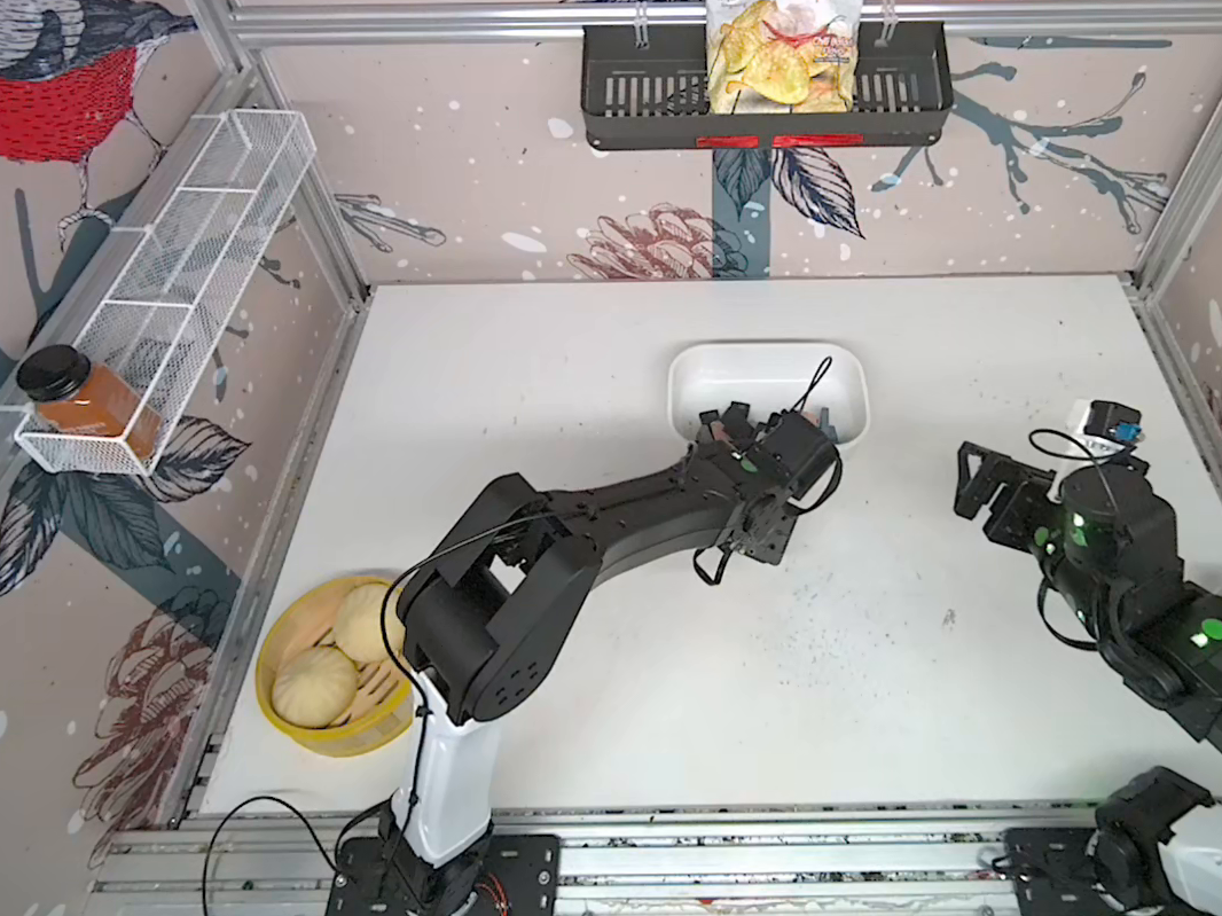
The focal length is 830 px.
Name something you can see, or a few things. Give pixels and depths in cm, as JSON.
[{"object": "black eraser", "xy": [738, 420], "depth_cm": 103.5}, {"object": "aluminium base rail", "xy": [225, 881], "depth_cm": 76.4}, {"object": "orange spice jar black lid", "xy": [70, 392], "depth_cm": 60.4}]
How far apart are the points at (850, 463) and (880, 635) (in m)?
0.215
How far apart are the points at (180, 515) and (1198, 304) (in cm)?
131.0
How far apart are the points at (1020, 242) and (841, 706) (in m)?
0.731
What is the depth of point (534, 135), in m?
1.094
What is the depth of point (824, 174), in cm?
117.1
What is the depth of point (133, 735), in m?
0.802
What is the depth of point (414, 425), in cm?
107.4
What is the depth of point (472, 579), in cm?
53.1
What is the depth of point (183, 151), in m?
0.871
